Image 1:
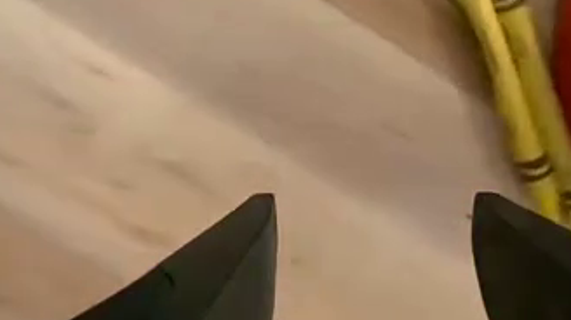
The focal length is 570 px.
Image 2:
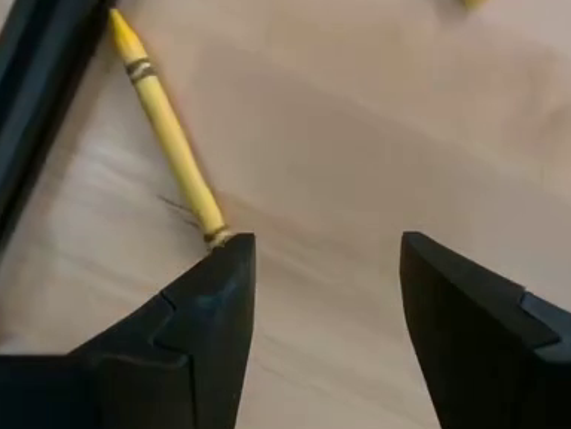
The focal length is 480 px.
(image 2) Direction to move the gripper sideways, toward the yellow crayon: left.
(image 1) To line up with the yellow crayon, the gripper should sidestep right.
